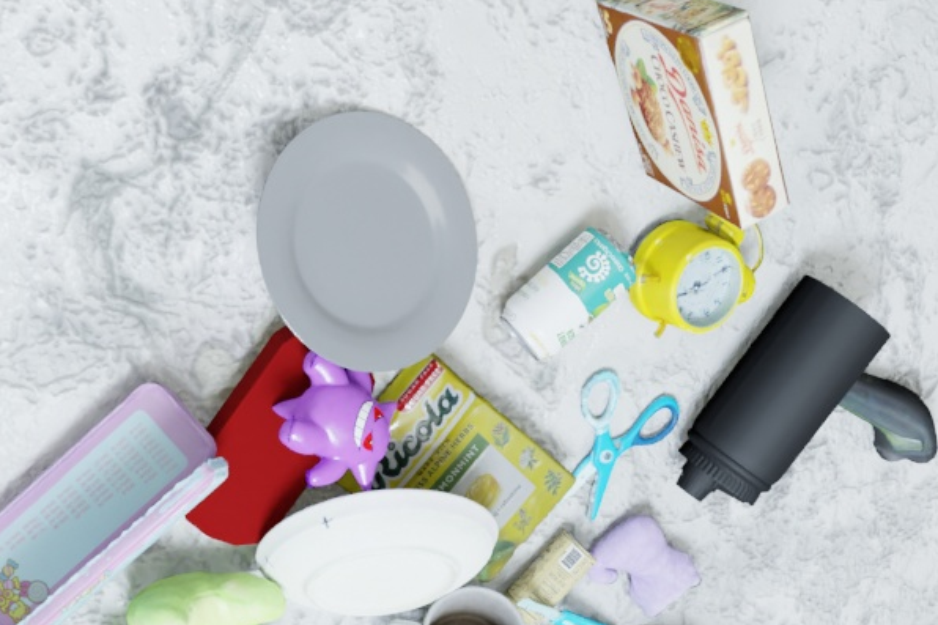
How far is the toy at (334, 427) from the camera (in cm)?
100.9
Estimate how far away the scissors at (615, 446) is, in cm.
119.6
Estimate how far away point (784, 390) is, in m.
1.145
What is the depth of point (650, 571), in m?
1.226
